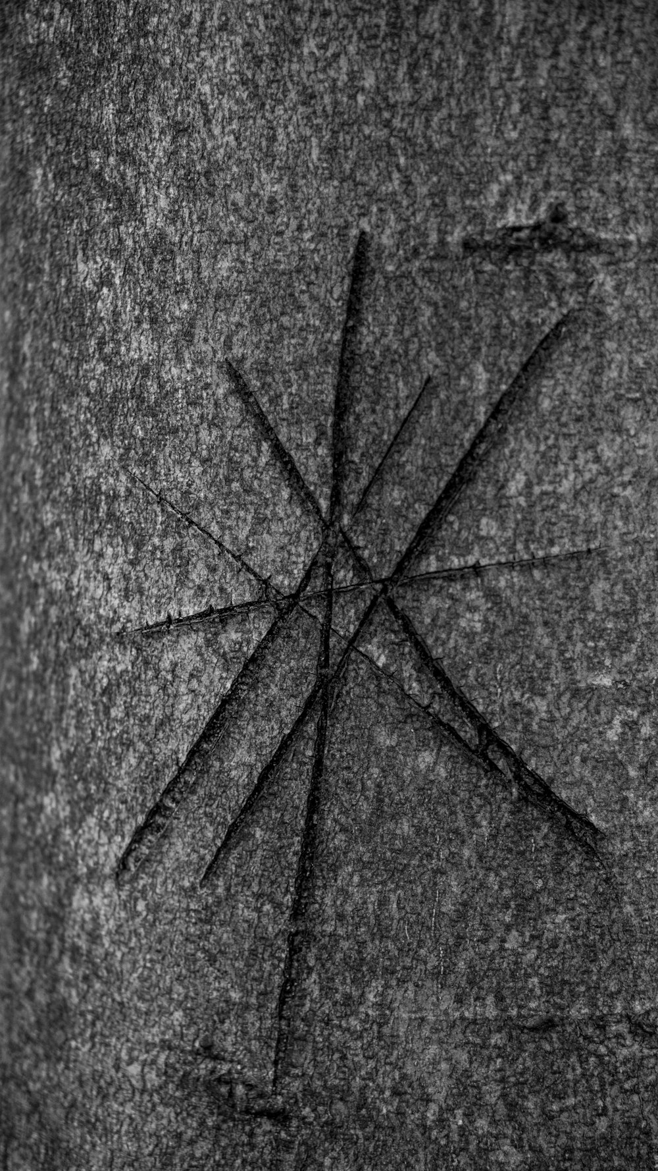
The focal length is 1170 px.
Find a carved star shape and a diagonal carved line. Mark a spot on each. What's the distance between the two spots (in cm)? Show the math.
Carved star shape: at (335, 662), depth ≈ 26.2 cm
Diagonal carved line: at (324, 665), depth ≈ 26.2 cm
Offset across the image ≈ 0.2 cm
Depth offset = 26.2 − 26.2 = 0.0 cm
Straight-line distance = √(offset across the image² + depth offset²) = √(0.2² + 0.0²) = 0.2 cm
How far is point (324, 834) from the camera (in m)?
0.262
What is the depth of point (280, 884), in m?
0.263
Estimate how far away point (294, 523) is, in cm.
26.4
